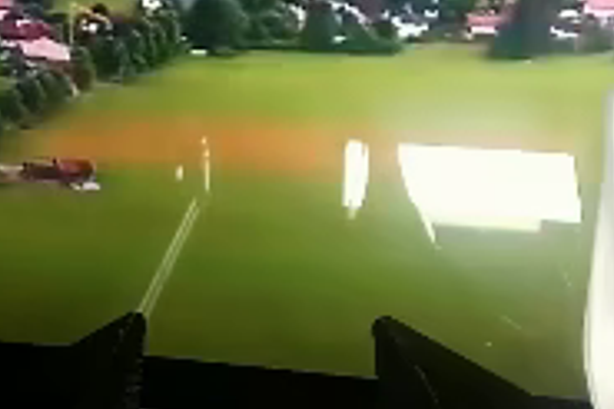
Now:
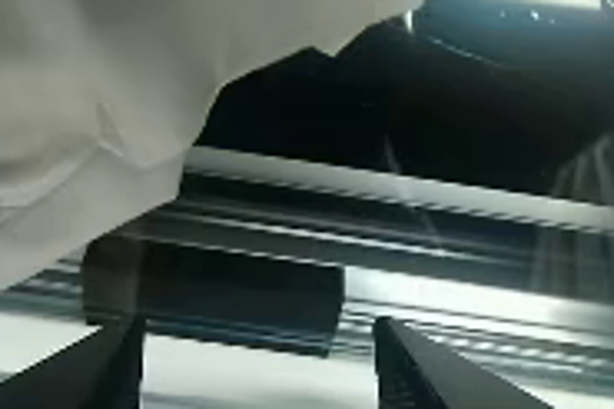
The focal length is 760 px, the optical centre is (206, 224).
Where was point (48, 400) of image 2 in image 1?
on the gripper
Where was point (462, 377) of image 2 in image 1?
on the gripper
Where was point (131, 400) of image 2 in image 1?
on the gripper
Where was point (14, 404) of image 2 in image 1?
on the gripper
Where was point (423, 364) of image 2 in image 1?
on the gripper
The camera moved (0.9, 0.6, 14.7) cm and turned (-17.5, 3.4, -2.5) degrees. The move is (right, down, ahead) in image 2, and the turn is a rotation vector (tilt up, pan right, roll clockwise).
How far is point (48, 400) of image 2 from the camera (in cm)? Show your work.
Same point in image 1: it moves with the camera, so can't triangulate
Depth ≈ 11.7 cm
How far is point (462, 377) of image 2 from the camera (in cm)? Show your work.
Same point in image 1: it moves with the camera, so can't triangulate
Depth ≈ 13.0 cm
